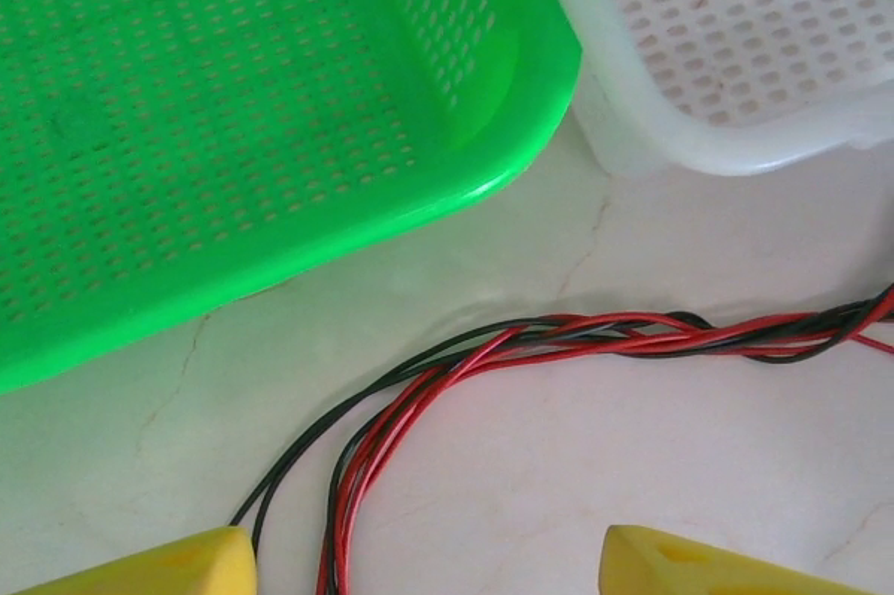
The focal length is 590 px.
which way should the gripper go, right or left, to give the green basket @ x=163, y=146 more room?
right
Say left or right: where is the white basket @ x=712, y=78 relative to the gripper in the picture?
right
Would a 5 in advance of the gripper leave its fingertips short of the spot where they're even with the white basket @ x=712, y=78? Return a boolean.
True
